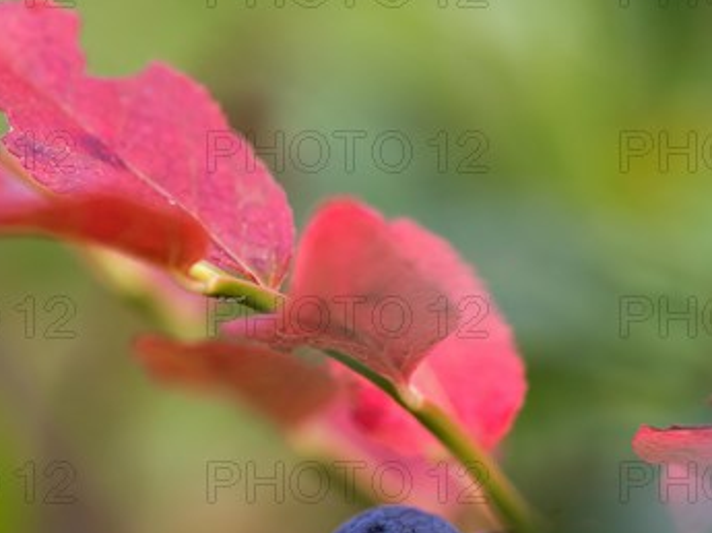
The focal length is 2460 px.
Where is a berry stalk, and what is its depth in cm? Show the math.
Location: (409, 399)
Endpoints: (199, 263), (541, 519)
Size in pixels = √((541 − 199)² + (519 − 263)²) = 427 px
Real size ≈ 1.9 cm
Depth = focal length × real size / size in pixels = 2460 × 1.9 / 427 = 10.9 cm
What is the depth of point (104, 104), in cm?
10.5
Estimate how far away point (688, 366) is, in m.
0.15
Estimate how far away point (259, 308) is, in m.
0.10
